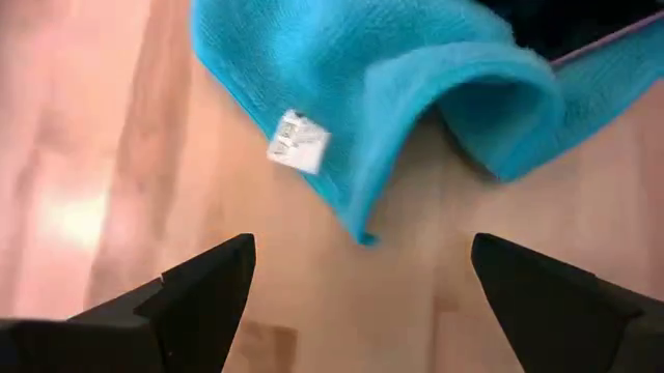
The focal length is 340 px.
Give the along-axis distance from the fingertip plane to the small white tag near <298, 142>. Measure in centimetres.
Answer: 3.1 centimetres along the approach axis.
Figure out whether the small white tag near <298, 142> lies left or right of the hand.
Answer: The answer is left.
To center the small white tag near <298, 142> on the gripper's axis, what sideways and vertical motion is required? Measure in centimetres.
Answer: The gripper should go 2.4 centimetres left and 2.8 centimetres up.
